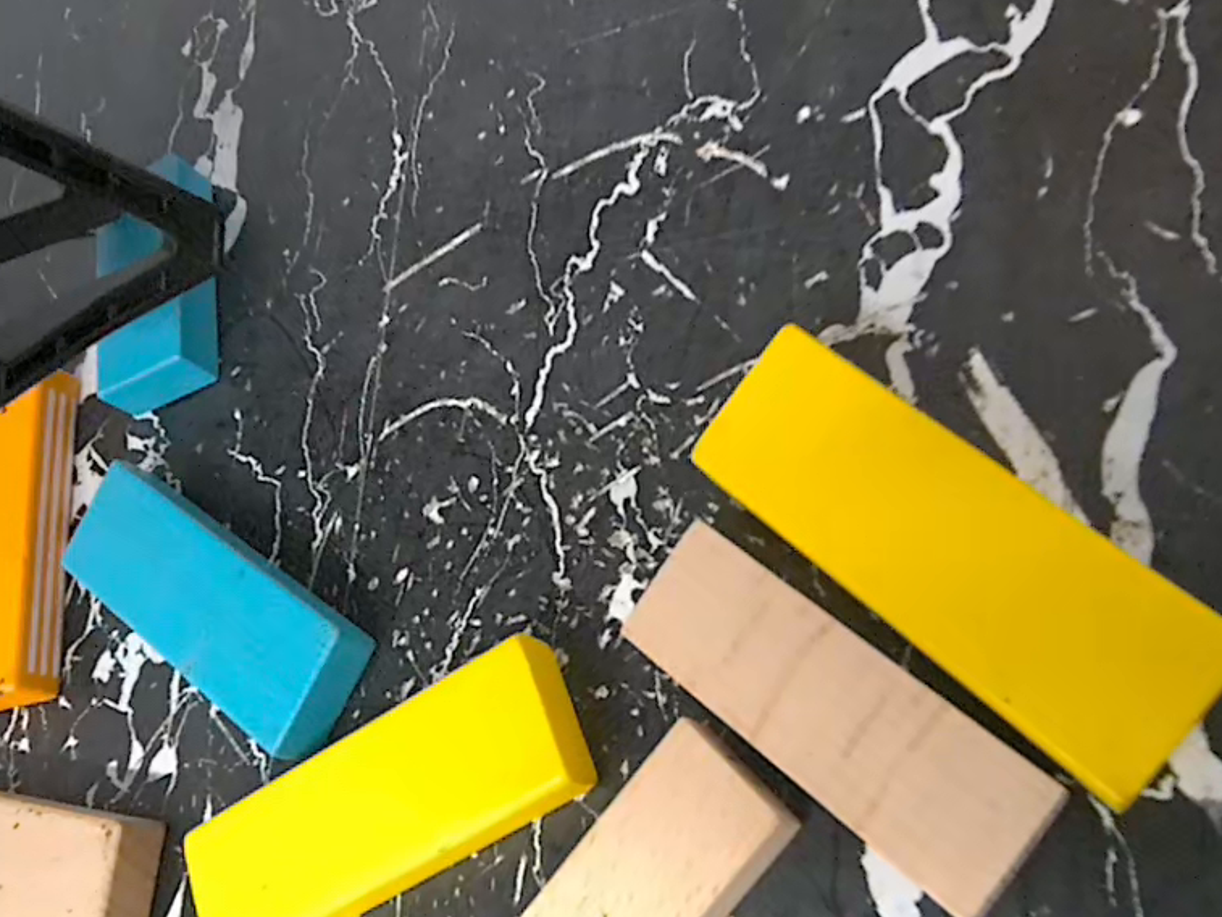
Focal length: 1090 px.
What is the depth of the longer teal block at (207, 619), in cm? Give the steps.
Actual size ≈ 3.2 cm
Edge pixels: (171, 667), (257, 554)
Apparent size = √((257 − 171)² + (667 − 554)²) = 142 px
Depth = focal length × actual size / apparent size = 1090 × 3.2 / 142 = 24.6 cm
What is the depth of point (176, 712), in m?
0.27
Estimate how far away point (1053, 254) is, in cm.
19.8
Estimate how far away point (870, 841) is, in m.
0.17
